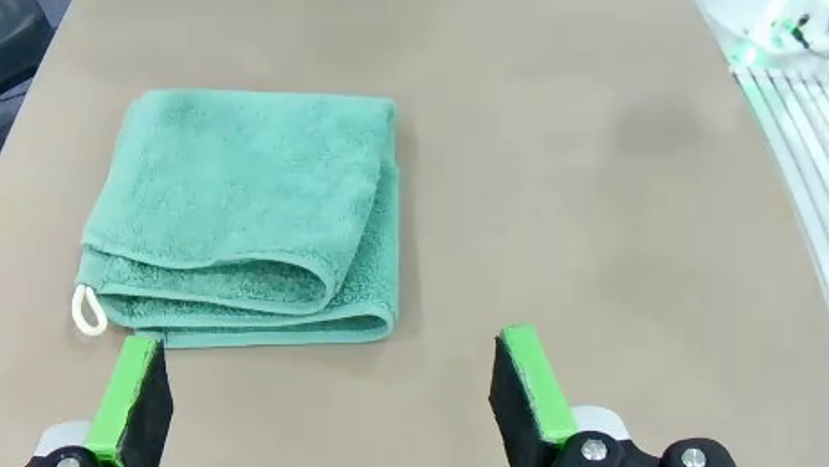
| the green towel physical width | 19.0 cm |
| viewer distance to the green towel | 39.1 cm |
